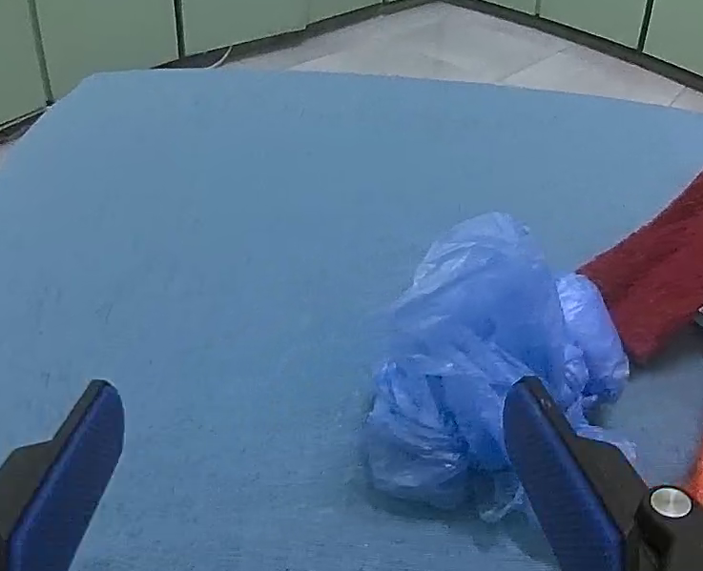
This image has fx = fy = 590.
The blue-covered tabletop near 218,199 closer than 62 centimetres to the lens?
Yes
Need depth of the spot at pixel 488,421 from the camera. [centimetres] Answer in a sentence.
Along the camera's viewing axis, the spot at pixel 488,421 is 14.9 centimetres out.
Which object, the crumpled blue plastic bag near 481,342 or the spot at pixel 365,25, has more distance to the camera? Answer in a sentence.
Comparing the crumpled blue plastic bag near 481,342 with the spot at pixel 365,25, the object at greater depth is the spot at pixel 365,25.
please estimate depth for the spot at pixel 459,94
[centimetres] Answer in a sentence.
Along the camera's viewing axis, the spot at pixel 459,94 is 37.8 centimetres out.
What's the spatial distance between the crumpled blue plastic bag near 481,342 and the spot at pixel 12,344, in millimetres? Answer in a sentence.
The crumpled blue plastic bag near 481,342 and the spot at pixel 12,344 are 171 millimetres apart.
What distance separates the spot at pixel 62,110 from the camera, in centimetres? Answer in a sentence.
Relative to the camera, the spot at pixel 62,110 sits at a depth of 34.4 centimetres.
